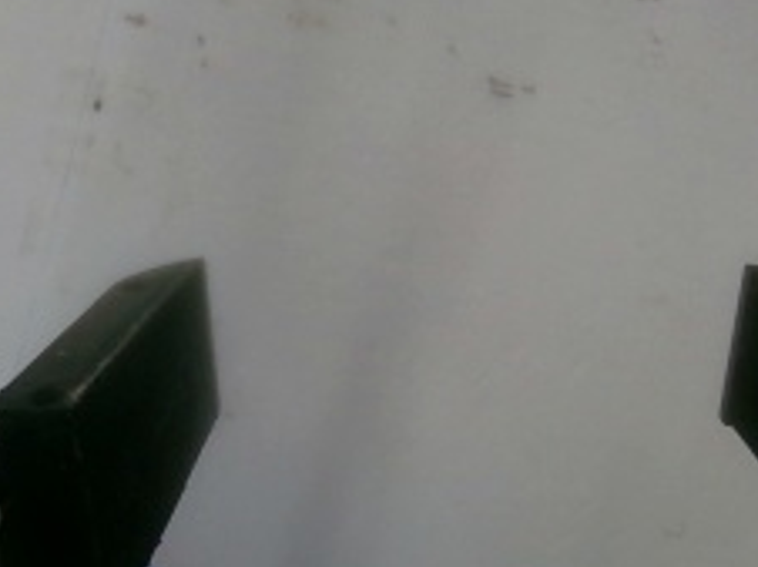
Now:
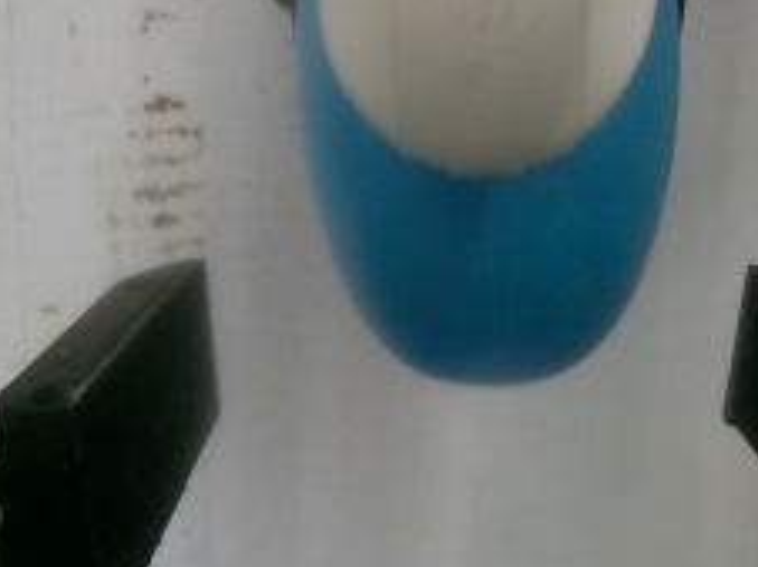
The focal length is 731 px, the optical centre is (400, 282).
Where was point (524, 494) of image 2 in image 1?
[622, 374]
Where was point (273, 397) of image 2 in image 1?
[370, 187]
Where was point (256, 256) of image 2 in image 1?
[398, 21]
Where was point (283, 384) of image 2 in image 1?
[386, 175]
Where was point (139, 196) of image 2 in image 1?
out of view
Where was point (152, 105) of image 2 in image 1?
out of view
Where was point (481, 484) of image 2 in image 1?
[577, 350]
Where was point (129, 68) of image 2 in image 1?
out of view
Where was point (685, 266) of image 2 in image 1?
out of view
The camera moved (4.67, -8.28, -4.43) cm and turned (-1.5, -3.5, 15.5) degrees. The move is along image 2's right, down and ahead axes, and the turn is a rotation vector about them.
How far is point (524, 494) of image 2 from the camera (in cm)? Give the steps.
Same point in image 1: (622, 374)
Lens distortion: small
Without the rotation = (622, 374) rotated by (1.5, 3.5, -15.5) degrees = (685, 287)
Parallax in y = 287 - 494 = -207 px
Pixels from centre = 287 - 282 = 5 px
Depth = (focal length * move down - pixels from centre * move ahead) / parallax = (731 * (-8.28) - 5 * (-4.43)) / (-207) = (-6052.68 - (-22.15)) / (-207) = -6030.53 / (-207) = 29.1 cm
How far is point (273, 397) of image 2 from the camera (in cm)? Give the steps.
Same point in image 1: (370, 187)
Lens distortion: small
Without the rotation = (370, 187) rotated by (1.5, 3.5, -15.5) degrees = (387, 173)
Parallax in y = 173 - 397 = -224 px
Pixels from centre = 173 - 282 = -109 px
Depth = (focal length * move down - pixels from centre * move ahead) / parallax = (731 * (-8.28) - (-109) * (-4.43)) / (-224) = (-6052.68 - 482.87) / (-224) = -6535.55 / (-224) = 29.2 cm
